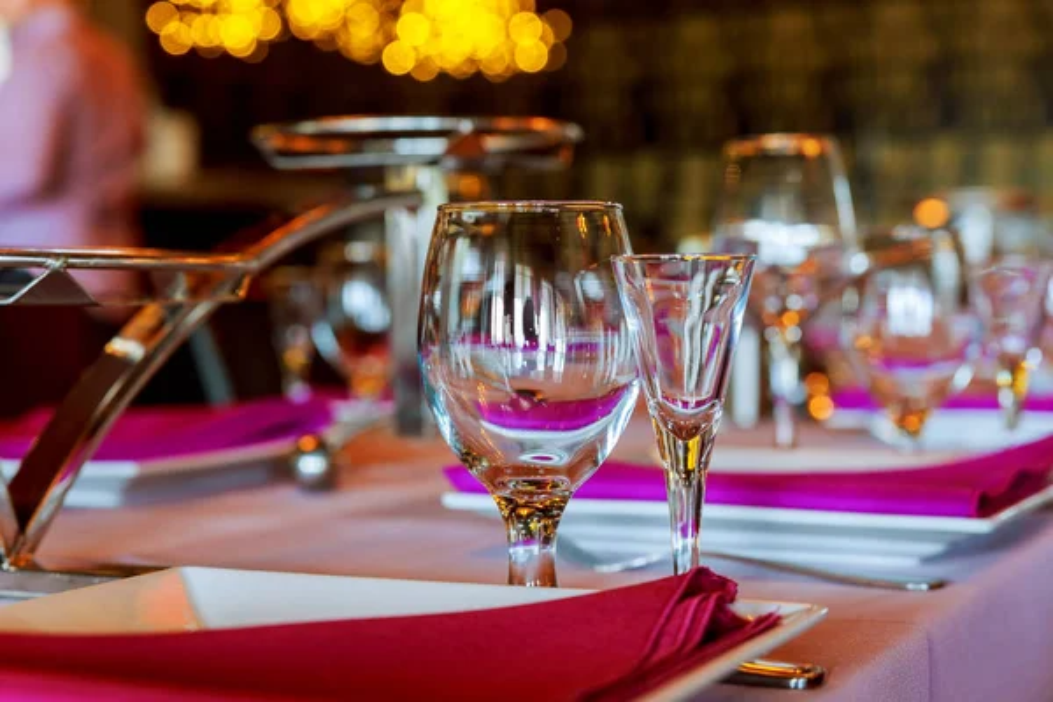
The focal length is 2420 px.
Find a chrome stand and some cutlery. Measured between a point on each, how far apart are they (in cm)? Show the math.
Chrome stand: pixel (425, 176), depth ≈ 147.4 cm
Cutlery: pixel (755, 562), depth ≈ 97.1 cm
Offset in the image plane ≈ 24.5 cm
Depth offset = 147.4 - 97.1 = 50.3 cm
Distance = √(offset in the image plane² + depth offset²) = √(24.5² + 50.3²) = 55.9 cm
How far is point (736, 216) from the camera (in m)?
1.339
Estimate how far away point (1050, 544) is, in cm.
105.3
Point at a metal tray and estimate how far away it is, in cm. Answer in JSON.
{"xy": [418, 141], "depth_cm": 141.6}
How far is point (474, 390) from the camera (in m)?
0.873
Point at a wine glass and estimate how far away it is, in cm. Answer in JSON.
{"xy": [529, 357], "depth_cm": 86.9}
